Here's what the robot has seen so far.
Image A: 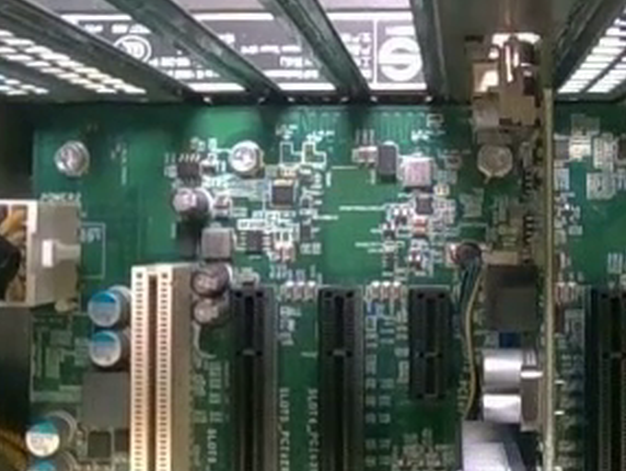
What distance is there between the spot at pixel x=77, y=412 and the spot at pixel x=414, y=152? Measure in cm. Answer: 10.1 centimetres.
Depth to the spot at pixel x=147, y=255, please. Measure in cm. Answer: 21.2 centimetres.
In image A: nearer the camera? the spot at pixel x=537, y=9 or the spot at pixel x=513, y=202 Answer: The spot at pixel x=537, y=9.
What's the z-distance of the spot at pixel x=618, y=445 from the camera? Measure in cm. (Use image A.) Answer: 19.1 centimetres.
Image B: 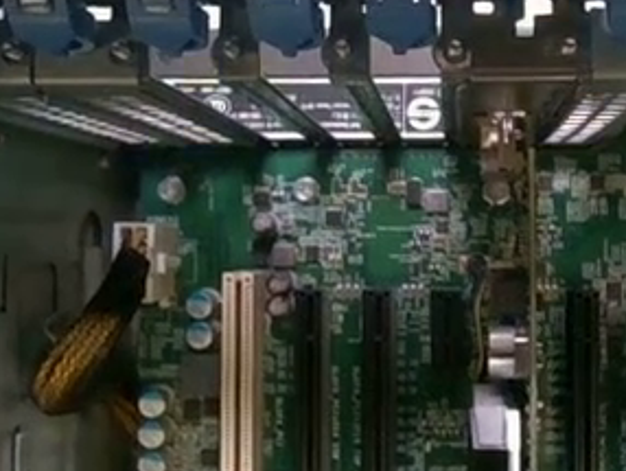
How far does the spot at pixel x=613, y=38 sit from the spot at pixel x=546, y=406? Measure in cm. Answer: 14.0 centimetres.
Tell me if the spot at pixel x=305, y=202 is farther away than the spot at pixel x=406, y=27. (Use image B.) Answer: Yes.
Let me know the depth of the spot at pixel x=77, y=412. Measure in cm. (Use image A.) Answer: 21.4 centimetres.
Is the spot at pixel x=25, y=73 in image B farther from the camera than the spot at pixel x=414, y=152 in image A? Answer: No.
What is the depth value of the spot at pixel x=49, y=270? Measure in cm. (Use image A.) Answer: 20.0 centimetres.
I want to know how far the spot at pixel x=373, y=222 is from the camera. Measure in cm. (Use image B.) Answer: 26.7 centimetres.
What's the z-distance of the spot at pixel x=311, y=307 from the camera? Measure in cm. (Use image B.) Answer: 26.1 centimetres.
